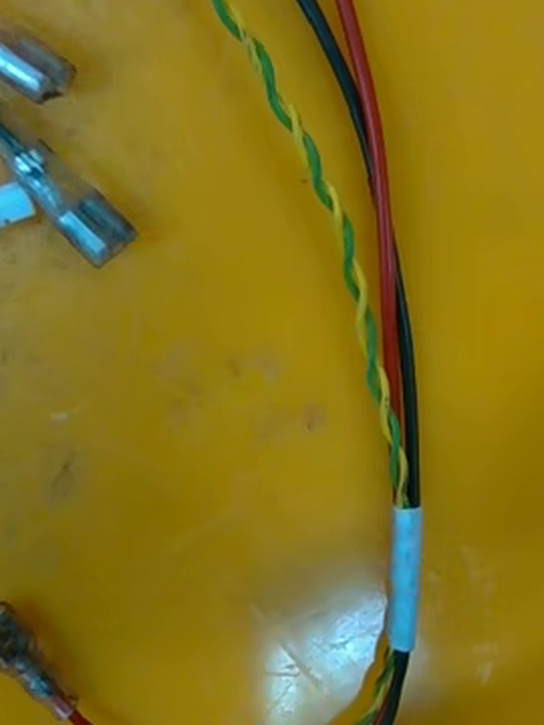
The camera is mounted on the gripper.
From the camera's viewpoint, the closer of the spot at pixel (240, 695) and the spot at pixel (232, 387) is the spot at pixel (232, 387).
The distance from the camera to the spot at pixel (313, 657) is 12.8 cm.
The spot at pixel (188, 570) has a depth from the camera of 12.4 cm.
